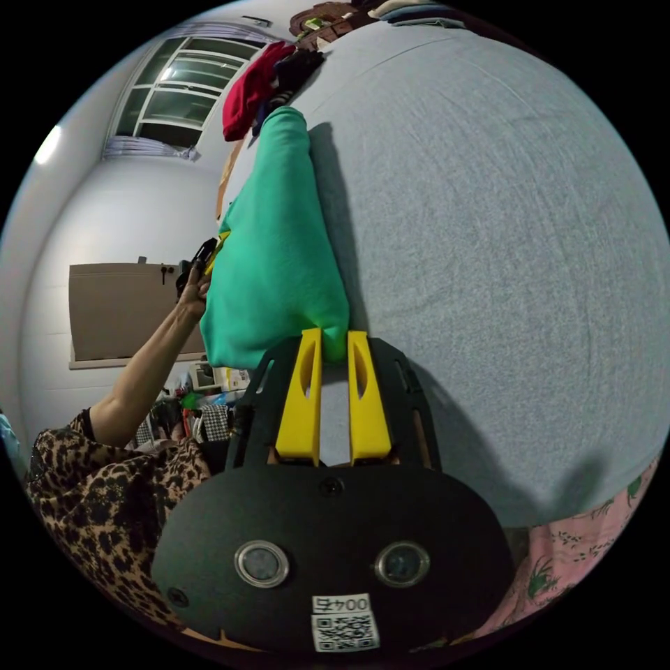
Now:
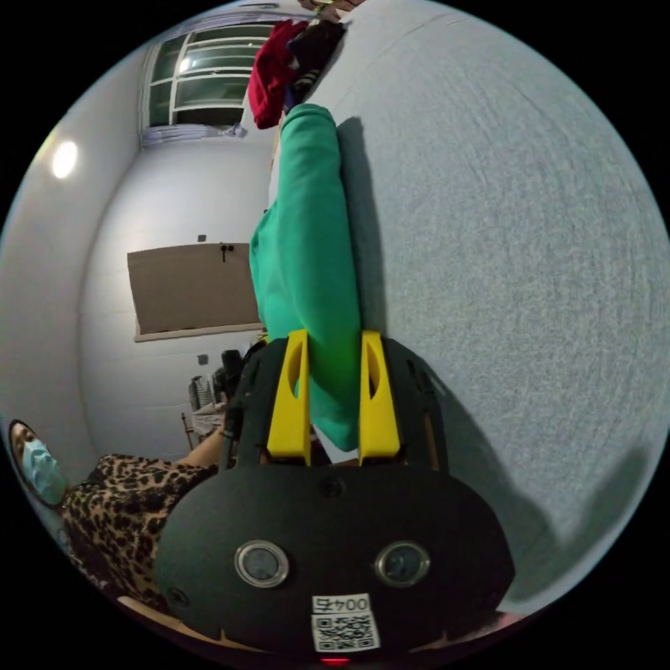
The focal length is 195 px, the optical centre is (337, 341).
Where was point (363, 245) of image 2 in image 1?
[330, 195]
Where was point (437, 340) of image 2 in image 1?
[404, 226]
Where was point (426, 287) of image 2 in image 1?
[388, 198]
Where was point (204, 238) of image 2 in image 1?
[145, 259]
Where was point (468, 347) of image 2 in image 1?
[429, 218]
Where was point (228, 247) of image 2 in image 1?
[168, 269]
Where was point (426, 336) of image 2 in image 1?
[395, 227]
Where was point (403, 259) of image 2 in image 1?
[367, 191]
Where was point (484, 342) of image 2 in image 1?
[438, 210]
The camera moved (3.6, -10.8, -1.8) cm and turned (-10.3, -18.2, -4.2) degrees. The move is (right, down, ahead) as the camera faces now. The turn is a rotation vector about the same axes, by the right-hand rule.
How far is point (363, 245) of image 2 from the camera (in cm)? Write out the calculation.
In image 1: (330, 195)
Lens distortion: too large to triangulate
Depth ≈ 16.7 cm
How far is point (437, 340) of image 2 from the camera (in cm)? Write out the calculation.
In image 1: (404, 226)
Lens distortion: too large to triangulate
Depth ≈ 11.3 cm
